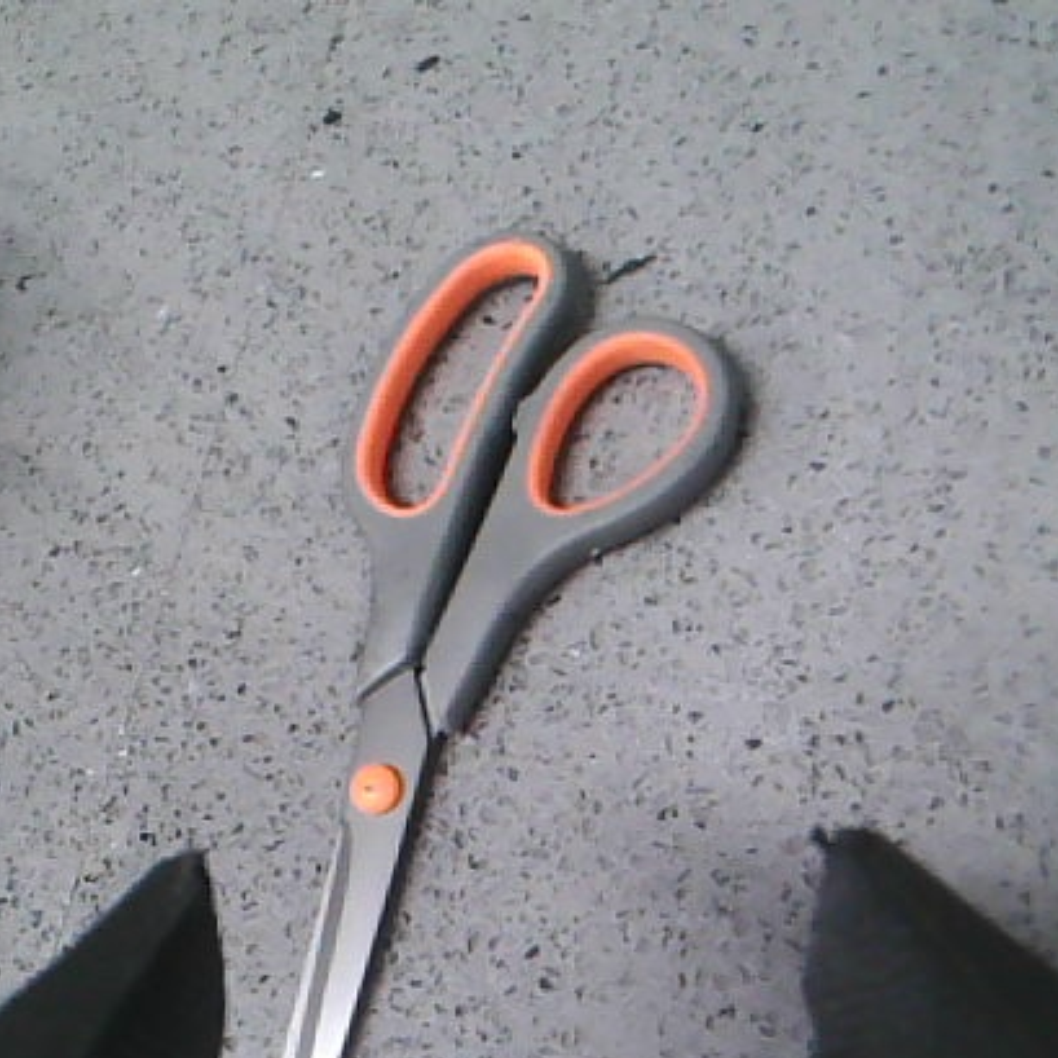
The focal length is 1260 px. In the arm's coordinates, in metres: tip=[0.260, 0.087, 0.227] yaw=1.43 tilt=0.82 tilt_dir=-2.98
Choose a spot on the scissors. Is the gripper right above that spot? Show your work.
Scissors: pixel (469, 554)
Spot straight below the gripper: (730, 1031)
Gap right in the picture ~ -0.042 m
Gap up in the picture ~ 0.092 m
Picture right, in the arm's axes = (cos(yaw), sin(yaw)) = (cos(1.43), sin(1.43)) = (0.140, 0.990)
Picture up, in the arm's axes = (-sin(yaw), cos(yaw)) = (-0.990, 0.140)
Move = gap right * picture right + gap up * picture up = -0.042 * (0.140, 0.990) + 0.092 * (-0.990, 0.140) = (-0.097, -0.029) m
Target = tip + move = (0.260, 0.087) + (-0.097, -0.029) = (0.163, 0.058) m
Length of the move = sqrt((-0.097)**2 + (-0.029)**2) = 0.101 m
Lined up (within 0.02 m)? 0.101 >= 0.02, so no
